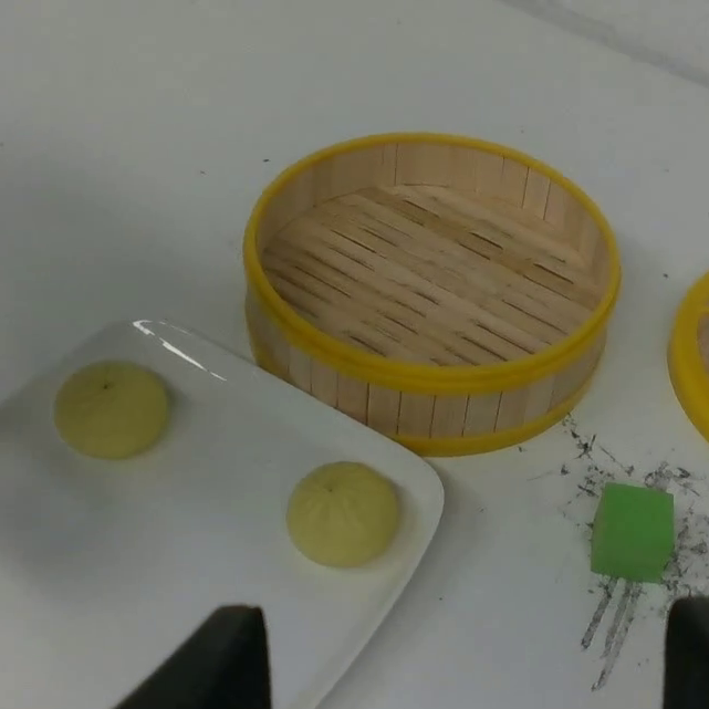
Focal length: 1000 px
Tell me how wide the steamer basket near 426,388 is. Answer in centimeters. About 22.6cm across.
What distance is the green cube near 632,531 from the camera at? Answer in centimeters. It's about 49.8cm away.
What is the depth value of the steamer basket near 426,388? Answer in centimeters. Depth: 52.3cm.
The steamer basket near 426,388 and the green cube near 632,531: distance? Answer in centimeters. I'd say 12.7cm.
